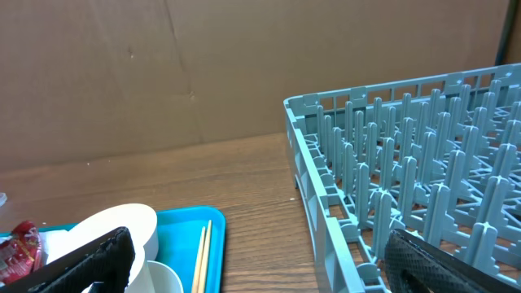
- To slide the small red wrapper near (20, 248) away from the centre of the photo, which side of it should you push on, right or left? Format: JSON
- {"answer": "right"}
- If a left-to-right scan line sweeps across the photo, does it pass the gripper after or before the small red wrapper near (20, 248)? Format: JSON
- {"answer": "after"}
